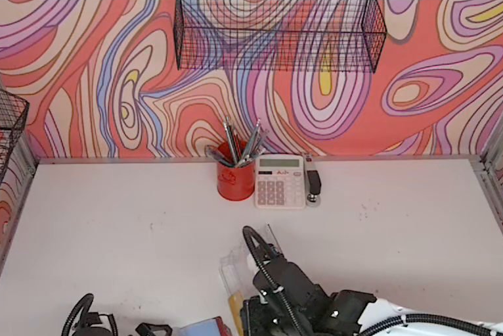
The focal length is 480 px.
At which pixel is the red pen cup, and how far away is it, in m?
(234, 183), 1.110 m
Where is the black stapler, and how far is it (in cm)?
(314, 183), 113.2 cm
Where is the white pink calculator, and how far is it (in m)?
(280, 180), 1.176 m
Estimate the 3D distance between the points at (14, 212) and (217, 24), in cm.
66.3
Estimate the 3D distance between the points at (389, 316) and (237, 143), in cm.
63.1
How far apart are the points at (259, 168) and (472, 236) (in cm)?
51.5
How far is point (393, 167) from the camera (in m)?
1.242
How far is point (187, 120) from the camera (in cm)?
119.8
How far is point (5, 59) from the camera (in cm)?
104.2
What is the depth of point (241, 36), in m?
1.053
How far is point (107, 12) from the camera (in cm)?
98.7
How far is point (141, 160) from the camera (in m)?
1.275
